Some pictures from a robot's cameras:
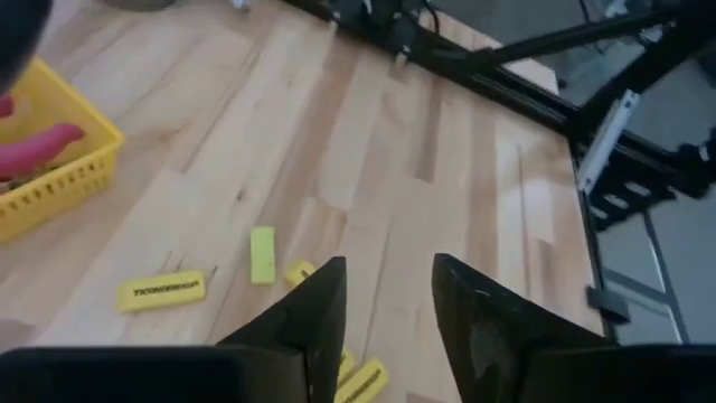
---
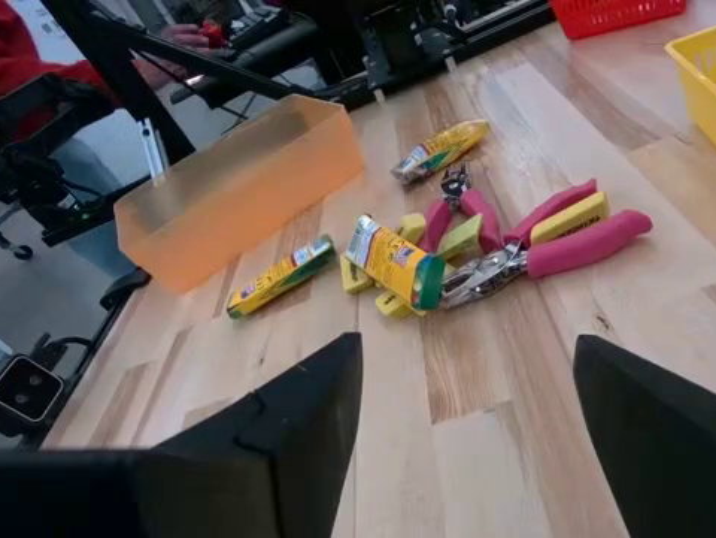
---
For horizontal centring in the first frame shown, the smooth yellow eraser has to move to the right.
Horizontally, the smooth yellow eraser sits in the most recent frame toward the right.
